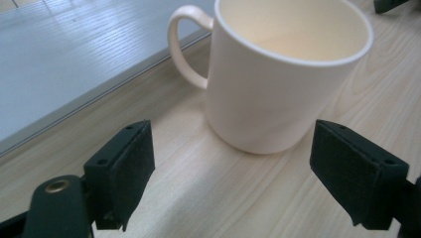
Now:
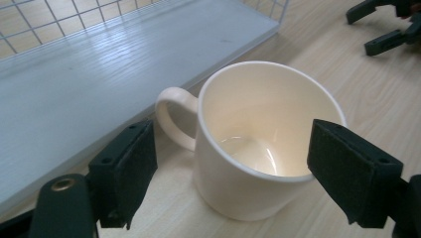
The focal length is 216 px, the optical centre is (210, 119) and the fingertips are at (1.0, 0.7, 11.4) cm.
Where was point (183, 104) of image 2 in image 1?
[197, 19]
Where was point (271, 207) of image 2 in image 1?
[290, 135]
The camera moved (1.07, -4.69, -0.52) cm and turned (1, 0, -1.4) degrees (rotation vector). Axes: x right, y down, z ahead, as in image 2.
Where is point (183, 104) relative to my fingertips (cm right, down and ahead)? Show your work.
Same point in image 1: (197, 19)
Lens distortion: small
With the camera's turn undone = (197, 19) rotated by (-1, 0, 1.4) degrees = (199, 23)
Shift in y = 23 - 104 = -81 px
Pixels from centre = 23 - 119 = -96 px
Depth = (focal length * move down - pixels from centre * move ahead) / shift = (216 * (-4.69) - (-96) * (-0.52)) / (-81) = (-1013.04 - 49.92) / (-81) = -1062.96 / (-81) = 13.1 cm
Right of the camera = (x - centre x) * depth / focal length = (183 - 210) * 13.1 / 216 = -1.6 cm
Down from the camera = (y - centre y) * depth / focal length = (104 - 119) * 13.1 / 216 = -0.9 cm
From the fingertips = (right, down, depth) - fingertips = (-1.6, -0.9, 13.1) - (1.0, 0.7, 11.4) = (-2.6, -1.6, 1.7) cm
Between the fingers? no
